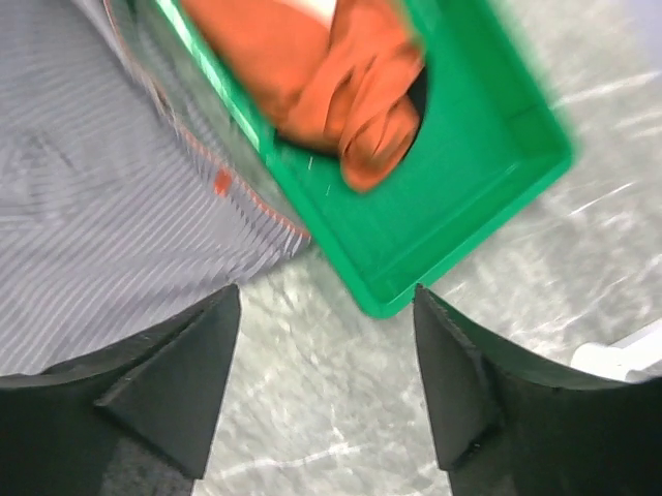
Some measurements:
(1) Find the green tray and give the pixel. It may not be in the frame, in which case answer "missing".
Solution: [465, 175]
